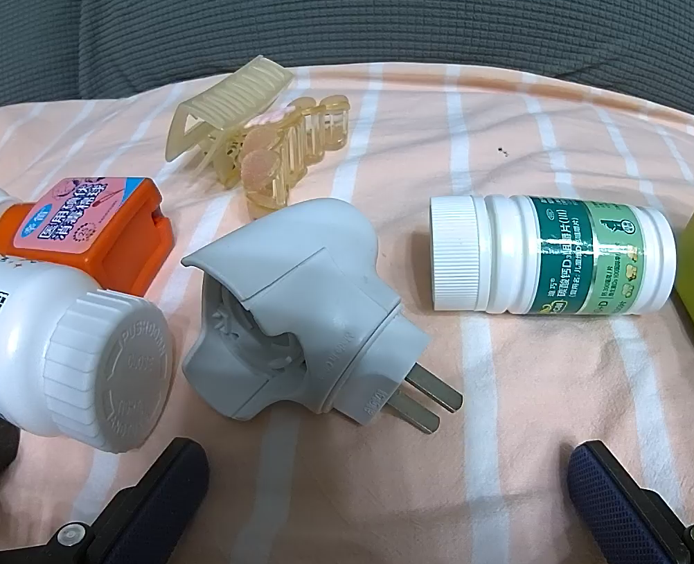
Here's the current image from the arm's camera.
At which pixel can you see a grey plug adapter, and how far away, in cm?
(297, 311), 10.4 centimetres
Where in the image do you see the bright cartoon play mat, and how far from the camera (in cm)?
There isn't a bright cartoon play mat in this view.
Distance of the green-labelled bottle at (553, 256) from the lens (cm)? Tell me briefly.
Roughly 11.9 centimetres from the viewpoint.
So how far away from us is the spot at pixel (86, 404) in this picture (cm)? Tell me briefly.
Around 8.8 centimetres.
